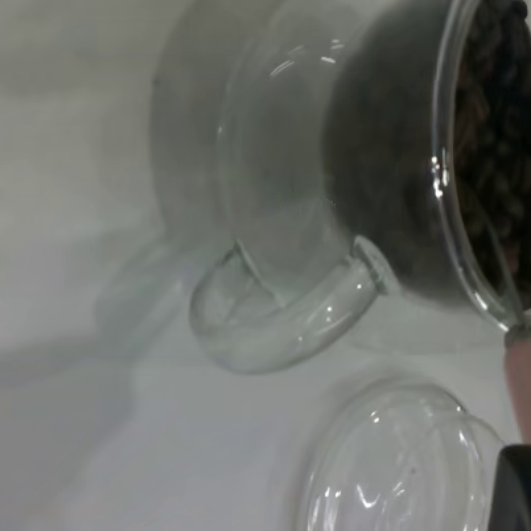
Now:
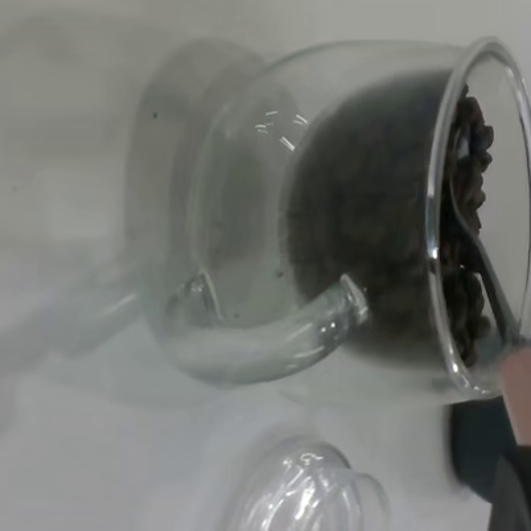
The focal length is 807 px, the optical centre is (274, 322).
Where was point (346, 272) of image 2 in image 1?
[362, 235]
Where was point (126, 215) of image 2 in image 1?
[148, 194]
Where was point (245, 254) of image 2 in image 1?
[295, 206]
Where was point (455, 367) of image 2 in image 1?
[497, 325]
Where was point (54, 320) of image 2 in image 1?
[82, 313]
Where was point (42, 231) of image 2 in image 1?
[54, 231]
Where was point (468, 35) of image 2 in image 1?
out of view
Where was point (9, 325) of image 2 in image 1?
[32, 328]
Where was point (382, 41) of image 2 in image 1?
out of view
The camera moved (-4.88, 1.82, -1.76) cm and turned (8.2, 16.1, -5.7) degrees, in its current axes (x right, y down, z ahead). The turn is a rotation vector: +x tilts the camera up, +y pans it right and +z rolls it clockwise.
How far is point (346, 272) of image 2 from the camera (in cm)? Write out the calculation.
Match in image 1: (362, 235)
Lens distortion: small
With the camera's turn undone = (362, 235) rotated by (-8.2, -16.1, 5.7) degrees = (136, 349)
Shift in x = 136 − 346 = -210 px
Pixels from centre = 136 − 274 = -138 px
Depth = (focal length × move right − pixels from centre × move ahead) ÷ shift = (807 × (-4.88) − (-138) × (-1.76)) ÷ (-210) = (-3938.16 − 242.88) ÷ (-210) = -4181.04 ÷ (-210) = 19.9 cm
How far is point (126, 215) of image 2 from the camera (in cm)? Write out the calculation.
Match in image 1: (148, 194)
Lens distortion: small
With the camera's turn undone = (148, 194) rotated by (-8.2, -16.1, 5.7) degrees = (-89, 281)
Shift in x = -89 − 126 = -215 px
Pixels from centre = -89 − 274 = -363 px
Depth = (focal length × move right − pixels from centre × move ahead) ÷ shift = (807 × (-4.88) − (-363) × (-1.76)) ÷ (-215) = (-3938.16 − 638.88) ÷ (-215) = -4577.04 ÷ (-215) = 21.3 cm
